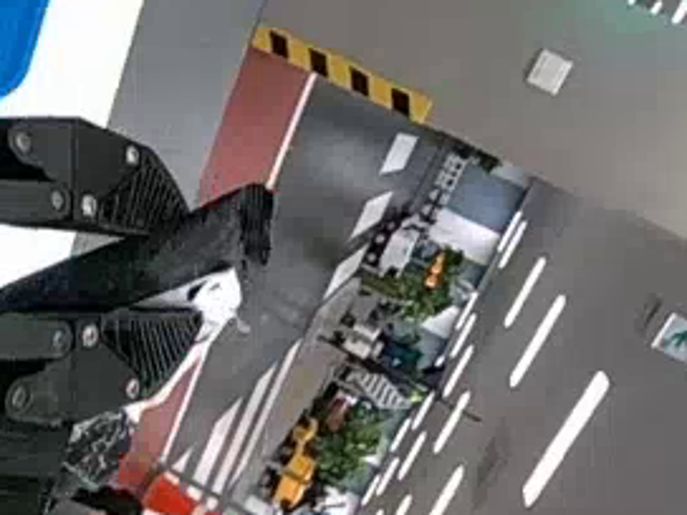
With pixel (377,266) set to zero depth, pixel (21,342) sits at -8.0 metres.
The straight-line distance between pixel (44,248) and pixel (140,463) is 3.8 metres.
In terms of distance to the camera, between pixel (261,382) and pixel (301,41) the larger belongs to pixel (261,382).
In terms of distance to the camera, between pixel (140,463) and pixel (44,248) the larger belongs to pixel (140,463).
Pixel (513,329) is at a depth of 6.7 metres.
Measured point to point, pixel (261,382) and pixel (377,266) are 2.8 metres apart.
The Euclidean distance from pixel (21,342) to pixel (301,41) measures 2.3 metres.
